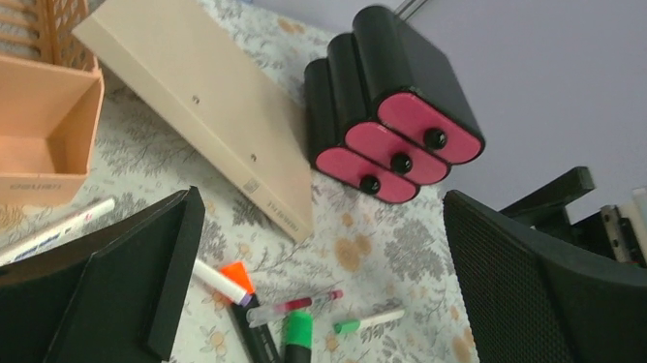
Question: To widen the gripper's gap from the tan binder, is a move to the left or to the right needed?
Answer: Right

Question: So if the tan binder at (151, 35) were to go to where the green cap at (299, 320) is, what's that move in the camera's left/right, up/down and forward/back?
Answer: 13.4 centimeters right / 27.0 centimeters down / 2.2 centimeters forward

